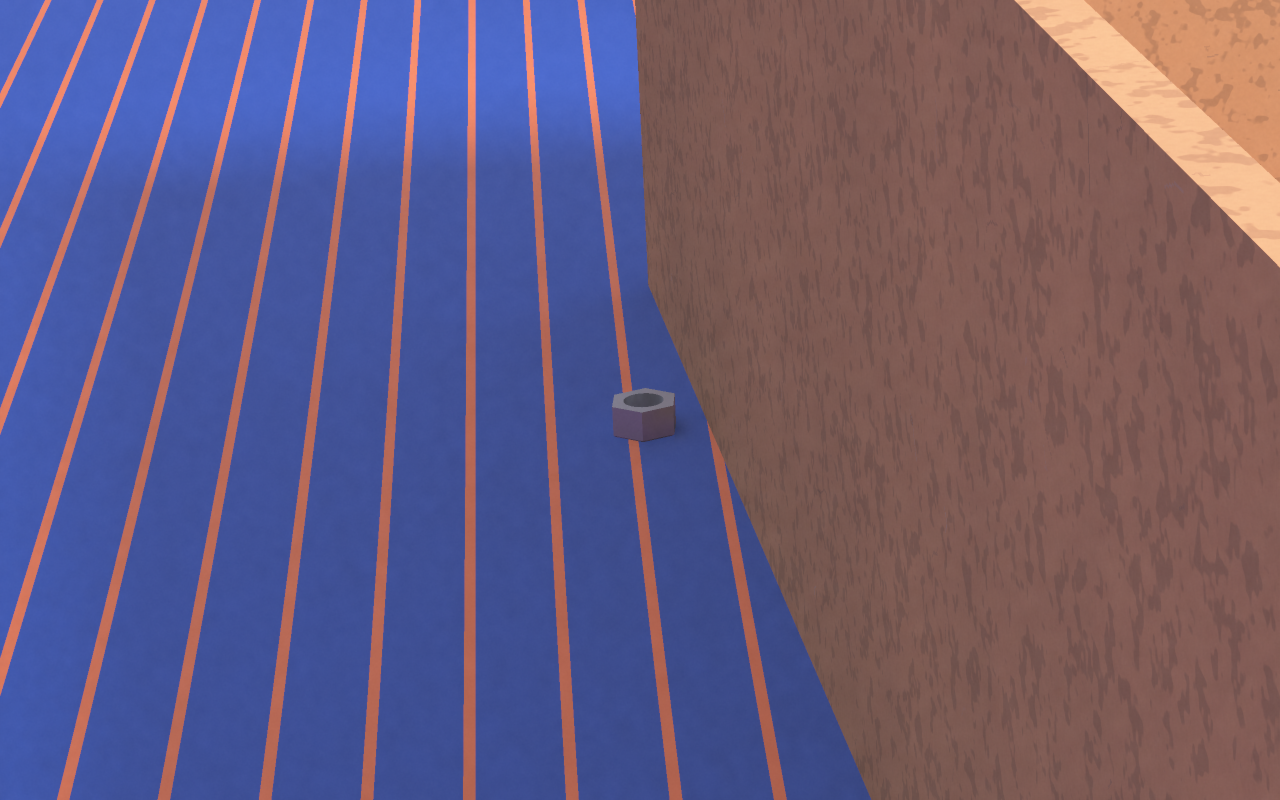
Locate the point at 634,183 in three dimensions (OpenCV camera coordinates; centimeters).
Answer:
(-0.1, -4.2, 68.5)

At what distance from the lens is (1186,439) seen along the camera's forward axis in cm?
27.1

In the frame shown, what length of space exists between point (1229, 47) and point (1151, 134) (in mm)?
353

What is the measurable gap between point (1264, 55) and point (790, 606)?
0.600ft

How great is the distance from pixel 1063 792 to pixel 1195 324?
0.073m

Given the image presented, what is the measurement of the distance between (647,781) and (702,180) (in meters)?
0.129

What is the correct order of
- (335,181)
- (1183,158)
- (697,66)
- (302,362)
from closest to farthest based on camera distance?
(1183,158)
(697,66)
(302,362)
(335,181)

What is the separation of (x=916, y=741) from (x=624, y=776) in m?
0.056

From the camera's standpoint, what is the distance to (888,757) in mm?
419

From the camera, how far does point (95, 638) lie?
491 millimetres

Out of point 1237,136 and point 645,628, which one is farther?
point 1237,136

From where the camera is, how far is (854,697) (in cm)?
44.0

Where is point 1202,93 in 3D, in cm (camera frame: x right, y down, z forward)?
(9.9, -5.4, 62.1)

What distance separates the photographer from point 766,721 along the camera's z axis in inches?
17.96

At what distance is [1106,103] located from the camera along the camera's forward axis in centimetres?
28.7

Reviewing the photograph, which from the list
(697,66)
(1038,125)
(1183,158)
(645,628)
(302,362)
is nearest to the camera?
(1183,158)

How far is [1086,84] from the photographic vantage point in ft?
0.961

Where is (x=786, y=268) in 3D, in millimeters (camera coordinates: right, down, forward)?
(19, -17, 464)

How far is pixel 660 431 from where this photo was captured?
0.553 meters

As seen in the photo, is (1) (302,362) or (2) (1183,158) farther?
(1) (302,362)

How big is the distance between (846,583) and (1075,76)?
5.93 inches

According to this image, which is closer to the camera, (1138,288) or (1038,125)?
(1138,288)

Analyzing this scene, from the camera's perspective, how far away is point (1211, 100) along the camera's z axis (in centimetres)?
62.2
